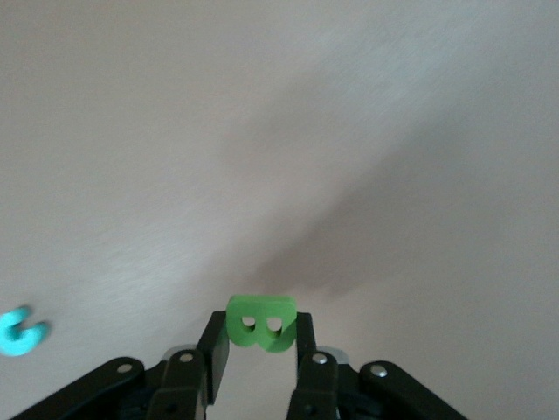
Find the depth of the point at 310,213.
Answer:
Looks like 20 centimeters.
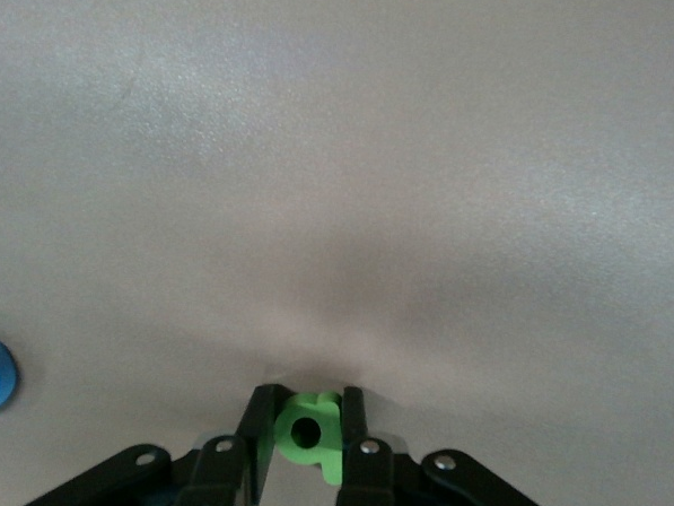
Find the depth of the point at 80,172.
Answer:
Looks like 15 centimeters.
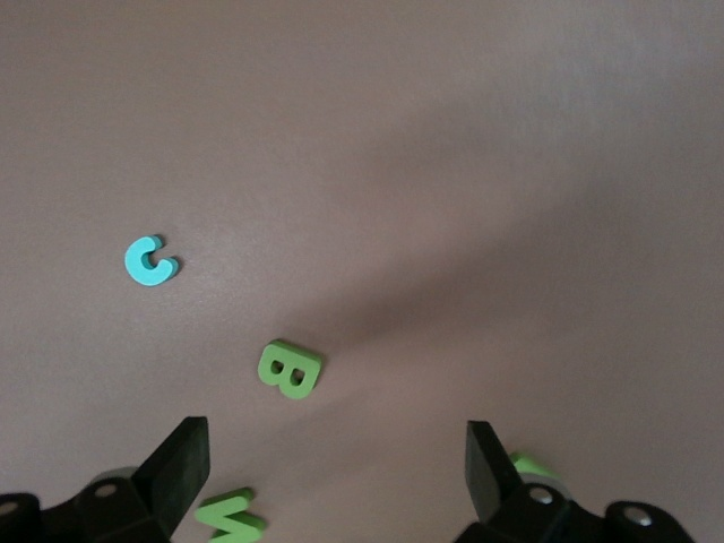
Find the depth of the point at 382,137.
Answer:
Looks like 23 centimeters.
